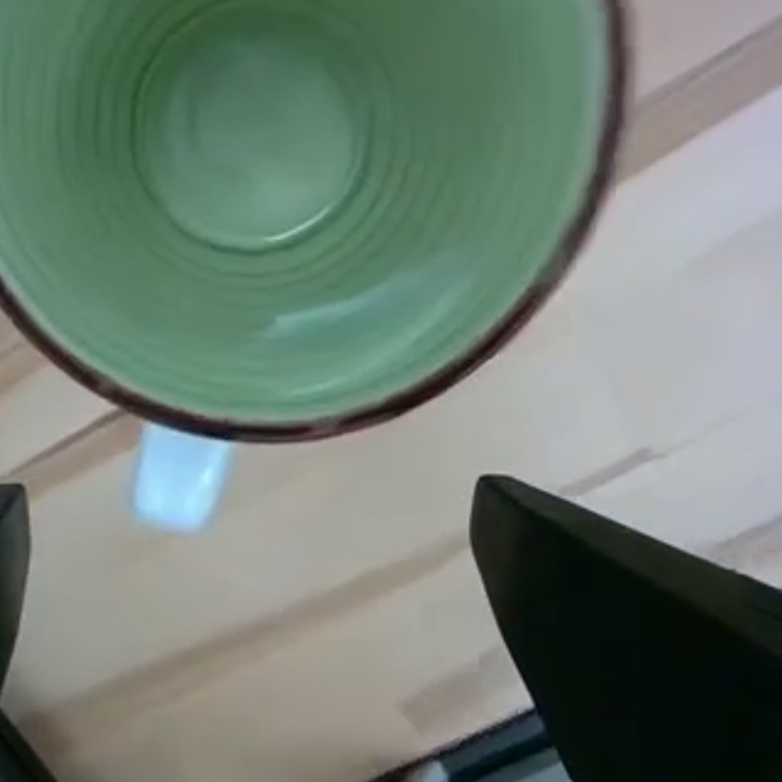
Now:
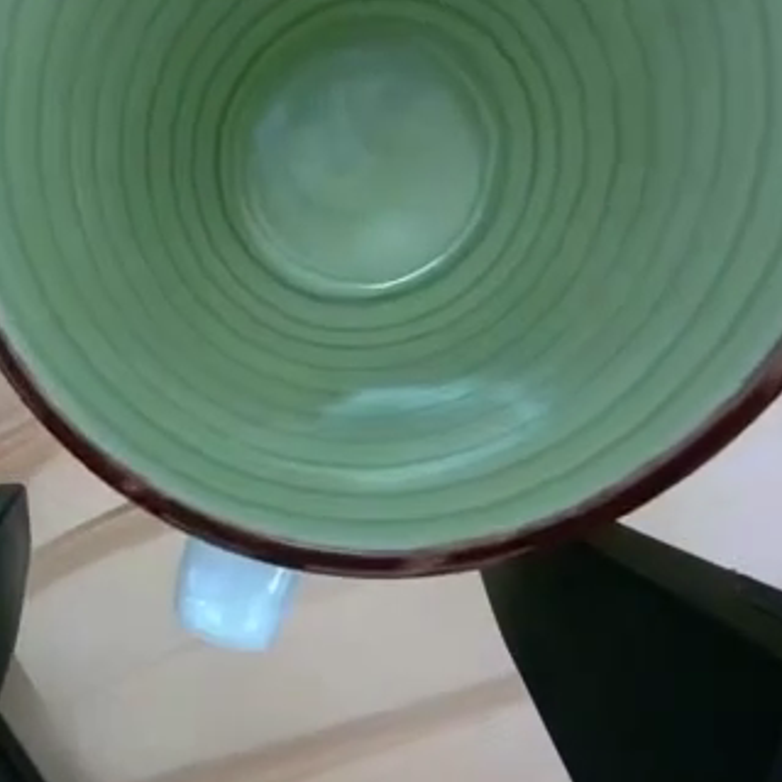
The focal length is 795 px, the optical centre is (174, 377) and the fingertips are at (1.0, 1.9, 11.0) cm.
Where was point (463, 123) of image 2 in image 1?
[337, 100]
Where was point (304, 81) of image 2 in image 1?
[203, 65]
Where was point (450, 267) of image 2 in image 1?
[331, 220]
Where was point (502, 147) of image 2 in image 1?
[369, 121]
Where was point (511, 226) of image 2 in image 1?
[378, 186]
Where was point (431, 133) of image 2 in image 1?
[311, 109]
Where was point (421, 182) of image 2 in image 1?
[303, 150]
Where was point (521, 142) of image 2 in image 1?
[384, 119]
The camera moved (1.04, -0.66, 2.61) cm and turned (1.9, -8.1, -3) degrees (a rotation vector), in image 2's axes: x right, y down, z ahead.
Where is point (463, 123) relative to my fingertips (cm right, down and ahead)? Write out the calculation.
In image 1: (337, 100)
Lens distortion: small
Corrected for the turn = (337, 100) rotated by (-1.9, 8.1, 3) degrees = (470, 131)
Parallax in y = 131 − 123 = 8 px, too small to triangulate
Depth by eye ≈ 13.9 cm
Right of the camera = (x − centre x) × depth ÷ focal length = (463 − 174) × 13.9 ÷ 795 = 5.1 cm
Down from the camera = (y − centre y) × depth ÷ focal length = (123 − 377) × 13.9 ÷ 795 = -4.4 cm
From the fingertips = (right, down, depth) − fingertips = (5.1, -4.4, 13.9) − (1.0, 1.9, 11.0) = (4.1, -6.3, 2.9) cm
Is that point where the fingertips would close? no
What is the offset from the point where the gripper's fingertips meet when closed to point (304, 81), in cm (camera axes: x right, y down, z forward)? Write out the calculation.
In image 1: (203, 65)
Lens distortion: small
Corrected for the turn = (203, 65) rotated by (-1.9, 8.1, 3) degrees = (332, 95)
Parallax in x = 332 − 304 = 28 px
Pixels from centre = 332 − 174 = 158 px
Depth = (focal length × move right − pixels from centre × move ahead) ÷ parallax = (795 × 1.04 − 158 × 2.61) ÷ 28 = (826.8 − 412.38) ÷ 28 = 414.42 ÷ 28 = 14.8 cm
Right of the camera = (x − centre x) × depth ÷ focal length = (304 − 174) × 14.8 ÷ 795 = 2.4 cm
Down from the camera = (y − centre y) × depth ÷ focal length = (81 − 377) × 14.8 ÷ 795 = -5.5 cm
From the fingertips = (right, down, depth) − fingertips = (2.4, -5.5, 14.8) − (1.0, 1.9, 11.0) = (1.4, -7.4, 3.8) cm
Is that point where the fingertips would close? no
